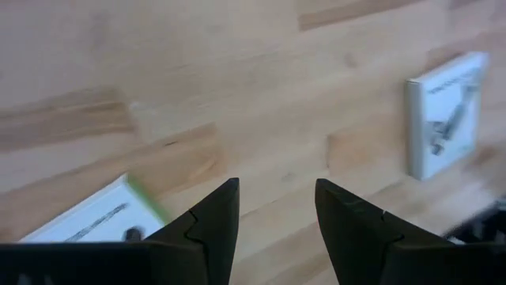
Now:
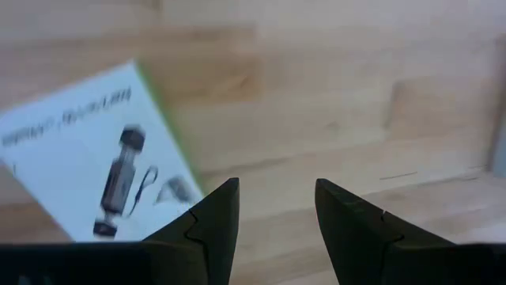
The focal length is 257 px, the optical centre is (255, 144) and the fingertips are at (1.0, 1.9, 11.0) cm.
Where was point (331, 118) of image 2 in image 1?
[285, 171]
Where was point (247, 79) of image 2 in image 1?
[215, 162]
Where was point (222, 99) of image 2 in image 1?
[199, 182]
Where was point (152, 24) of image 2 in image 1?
[133, 146]
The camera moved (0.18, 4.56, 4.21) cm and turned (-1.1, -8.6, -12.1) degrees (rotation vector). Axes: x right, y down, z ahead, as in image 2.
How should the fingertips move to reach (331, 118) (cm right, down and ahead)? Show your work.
In image 1: (285, 171)
Lens distortion: small
Without the rotation = (285, 171) rotated by (1.1, 8.6, 12.1) degrees = (319, 177)
Parallax in y = 177 − 118 = 59 px
Pixels from centre = 177 − 144 = 33 px
Depth = (focal length × move down − pixels from centre × move ahead) / parallax = (257 × 4.56 − 33 × 4.21) / 59 = (1171.92 − 138.93) / 59 = 1032.99 / 59 = 17.5 cm
Right of the camera = (x − centre x) × depth / focal length = (331 − 255) × 17.5 / 257 = 5.2 cm
Down from the camera = (y − centre y) × depth / focal length = (118 − 144) × 17.5 / 257 = -1.8 cm
From the fingertips = (right, down, depth) − fingertips = (5.2, -1.8, 17.5) − (1.0, 1.9, 11.0) = (4.2, -3.7, 6.5) cm
Between the fingers? no
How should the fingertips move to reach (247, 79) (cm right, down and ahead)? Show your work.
In image 1: (215, 162)
Lens distortion: small
Without the rotation = (215, 162) rotated by (1.1, 8.6, 12.1) degrees = (251, 152)
Parallax in y = 152 − 79 = 73 px
Pixels from centre = 152 − 144 = 8 px
Depth = (focal length × move down − pixels from centre × move ahead) / parallax = (257 × 4.56 − 8 × 4.21) / 73 = (1171.92 − 33.68) / 73 = 1138.24 / 73 = 15.6 cm
Right of the camera = (x − centre x) × depth / focal length = (247 − 255) × 15.6 / 257 = -0.5 cm
Down from the camera = (y − centre y) × depth / focal length = (79 − 144) × 15.6 / 257 = -3.9 cm
From the fingertips = (right, down, depth) − fingertips = (-0.5, -3.9, 15.6) − (1.0, 1.9, 11.0) = (-1.5, -5.8, 4.6) cm
Between the fingers? no
